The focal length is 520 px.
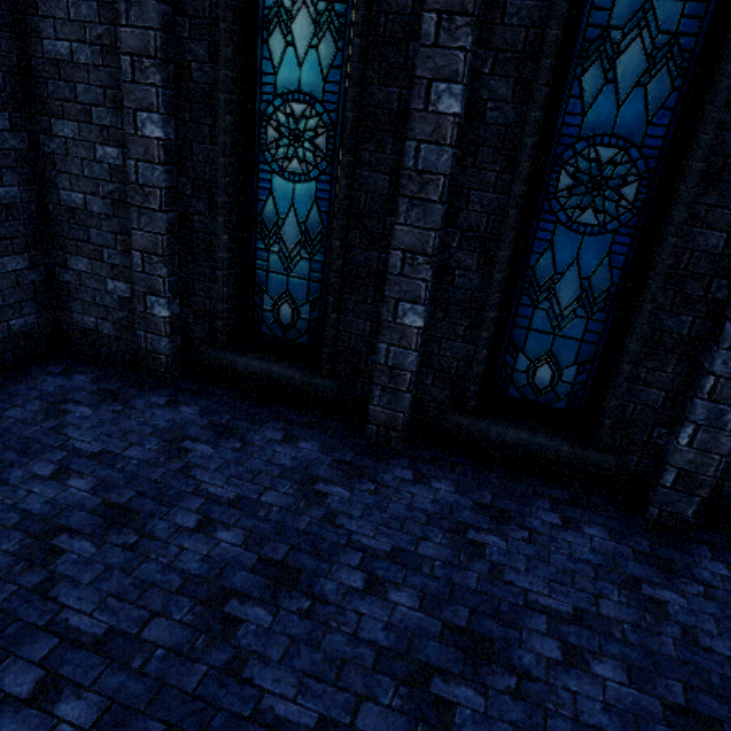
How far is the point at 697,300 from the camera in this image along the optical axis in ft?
14.4

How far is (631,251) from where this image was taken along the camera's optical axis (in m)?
4.66

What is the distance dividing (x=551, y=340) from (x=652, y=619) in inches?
102

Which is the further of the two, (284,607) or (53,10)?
(53,10)

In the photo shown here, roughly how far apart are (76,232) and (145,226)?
1.07 metres

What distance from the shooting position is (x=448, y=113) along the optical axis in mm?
4313

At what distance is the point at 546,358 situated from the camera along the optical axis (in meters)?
5.29

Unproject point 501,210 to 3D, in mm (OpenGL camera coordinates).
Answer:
(1275, 1448, -4696)

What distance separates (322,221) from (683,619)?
4.92 meters

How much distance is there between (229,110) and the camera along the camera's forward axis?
518 centimetres

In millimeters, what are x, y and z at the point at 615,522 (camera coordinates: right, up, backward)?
(2492, -1549, -5009)

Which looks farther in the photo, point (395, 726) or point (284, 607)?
point (284, 607)

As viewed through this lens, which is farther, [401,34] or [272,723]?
[401,34]

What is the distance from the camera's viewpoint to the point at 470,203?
4.77 meters

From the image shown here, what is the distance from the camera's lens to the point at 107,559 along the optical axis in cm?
400

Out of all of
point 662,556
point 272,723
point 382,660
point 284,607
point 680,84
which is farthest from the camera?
point 662,556

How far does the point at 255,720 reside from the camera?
3059 millimetres

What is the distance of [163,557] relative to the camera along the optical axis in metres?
4.07

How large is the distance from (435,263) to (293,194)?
5.92 ft

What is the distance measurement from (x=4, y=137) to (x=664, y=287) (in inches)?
268

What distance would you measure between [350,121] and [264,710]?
4633 millimetres

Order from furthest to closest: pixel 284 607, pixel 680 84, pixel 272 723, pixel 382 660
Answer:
1. pixel 680 84
2. pixel 284 607
3. pixel 382 660
4. pixel 272 723

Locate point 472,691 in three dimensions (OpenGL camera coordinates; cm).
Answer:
(70, -210, -333)
